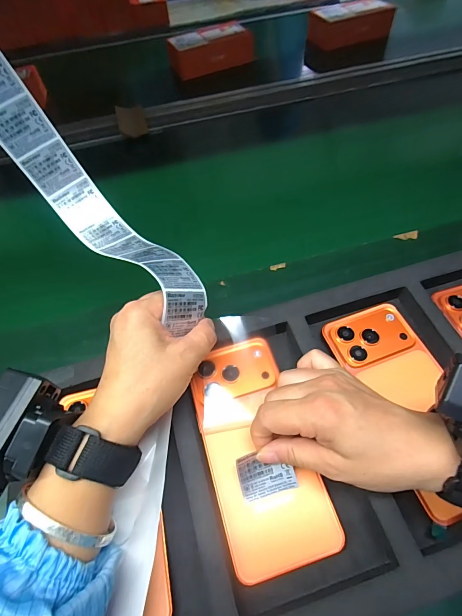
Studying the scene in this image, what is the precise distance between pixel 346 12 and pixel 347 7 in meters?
0.045

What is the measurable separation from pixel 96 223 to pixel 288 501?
292 mm

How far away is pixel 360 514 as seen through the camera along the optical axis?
0.764 ft

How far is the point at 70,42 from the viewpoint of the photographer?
0.982m

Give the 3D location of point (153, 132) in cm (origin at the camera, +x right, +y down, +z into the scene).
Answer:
(-15.7, -35.4, 66.7)

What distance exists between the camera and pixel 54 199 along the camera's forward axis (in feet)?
1.022

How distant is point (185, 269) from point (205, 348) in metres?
0.070

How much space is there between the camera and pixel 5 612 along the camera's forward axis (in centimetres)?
14.4

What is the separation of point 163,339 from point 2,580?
142mm

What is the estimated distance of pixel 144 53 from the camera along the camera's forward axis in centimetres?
106.2

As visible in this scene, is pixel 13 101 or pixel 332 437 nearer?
pixel 332 437

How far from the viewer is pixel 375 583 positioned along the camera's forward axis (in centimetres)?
19.7

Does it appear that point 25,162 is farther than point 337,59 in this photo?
No

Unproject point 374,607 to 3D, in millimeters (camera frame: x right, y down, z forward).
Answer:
(83, 174, 192)

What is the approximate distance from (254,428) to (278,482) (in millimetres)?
46

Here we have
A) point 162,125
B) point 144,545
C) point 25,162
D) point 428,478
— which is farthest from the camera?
point 162,125

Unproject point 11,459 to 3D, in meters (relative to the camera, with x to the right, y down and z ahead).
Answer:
(-0.117, 0.081, 0.177)

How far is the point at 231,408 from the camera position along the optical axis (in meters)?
0.262

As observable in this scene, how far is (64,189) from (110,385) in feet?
0.682

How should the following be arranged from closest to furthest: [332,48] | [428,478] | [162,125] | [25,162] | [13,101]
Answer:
[428,478]
[13,101]
[25,162]
[162,125]
[332,48]

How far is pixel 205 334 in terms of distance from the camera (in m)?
0.243

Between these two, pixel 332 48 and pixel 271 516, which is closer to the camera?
pixel 271 516

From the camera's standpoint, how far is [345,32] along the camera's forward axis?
79.9cm
